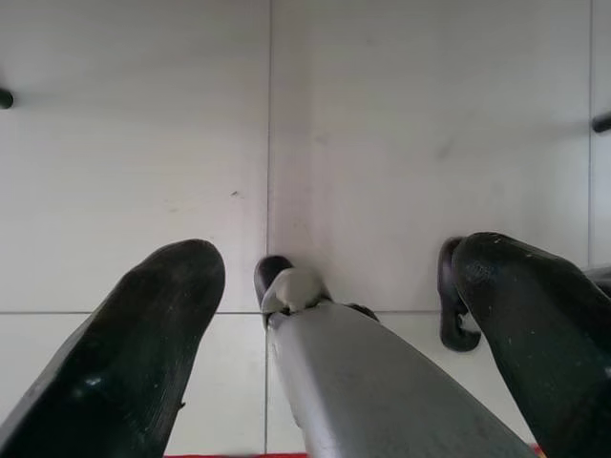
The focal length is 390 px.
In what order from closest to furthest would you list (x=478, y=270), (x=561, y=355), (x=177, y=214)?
1. (x=561, y=355)
2. (x=478, y=270)
3. (x=177, y=214)

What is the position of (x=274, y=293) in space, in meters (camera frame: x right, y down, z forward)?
(-0.029, 0.054, 0.324)

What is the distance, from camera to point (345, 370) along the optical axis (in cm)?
16.3

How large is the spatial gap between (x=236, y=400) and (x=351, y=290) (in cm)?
25.3

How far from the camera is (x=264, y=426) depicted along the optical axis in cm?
61.9

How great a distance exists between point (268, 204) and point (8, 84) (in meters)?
0.42

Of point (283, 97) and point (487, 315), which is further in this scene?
point (283, 97)

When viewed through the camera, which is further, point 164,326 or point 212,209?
point 212,209

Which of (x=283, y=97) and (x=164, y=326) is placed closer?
(x=164, y=326)

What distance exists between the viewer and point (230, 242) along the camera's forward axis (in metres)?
0.61

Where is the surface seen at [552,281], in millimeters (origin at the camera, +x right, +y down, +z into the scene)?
(45, 10, 71)

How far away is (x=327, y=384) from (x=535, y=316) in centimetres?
10.0

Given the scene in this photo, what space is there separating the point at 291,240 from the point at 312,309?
31.5 cm

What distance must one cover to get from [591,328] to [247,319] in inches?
24.09

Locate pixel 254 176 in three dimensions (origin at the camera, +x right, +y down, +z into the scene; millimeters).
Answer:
(-86, -82, 615)

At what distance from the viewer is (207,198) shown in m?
0.61

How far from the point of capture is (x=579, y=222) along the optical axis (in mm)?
651

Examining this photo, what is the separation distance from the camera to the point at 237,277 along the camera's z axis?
0.61 meters

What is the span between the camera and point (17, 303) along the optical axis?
0.57m

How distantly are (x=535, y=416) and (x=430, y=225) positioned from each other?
58.4 centimetres

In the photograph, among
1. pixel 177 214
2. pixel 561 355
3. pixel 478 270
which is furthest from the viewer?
pixel 177 214

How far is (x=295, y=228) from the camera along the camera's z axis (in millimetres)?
619

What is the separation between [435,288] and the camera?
63.6 cm
